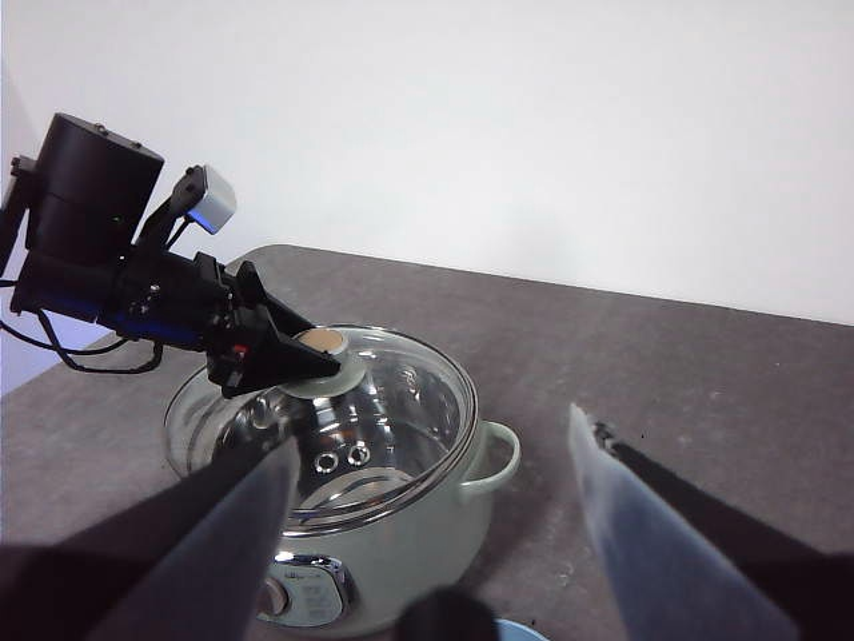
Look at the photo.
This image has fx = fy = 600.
what correction lines the end effector up with the steamer at (415, 528)? horizontal and vertical
A: 0.015 metres to the left, 0.213 metres up B: 0.015 metres to the left, 0.213 metres down
B
lateral delta fingertips to the lid at (388, 402)
A: 0.044 metres to the left B: 0.044 metres to the right
A
Please tell me the depth of the lid at (388, 402) as seen from the camera.
A: 1.495 metres B: 0.339 metres C: 0.911 metres D: 0.556 metres
D
How far does the arm still need to advance before the fingertips are even with the steamer at (415, 528)?
A: 0.771 metres B: 0.412 metres C: 0.220 metres D: 0.118 metres
C
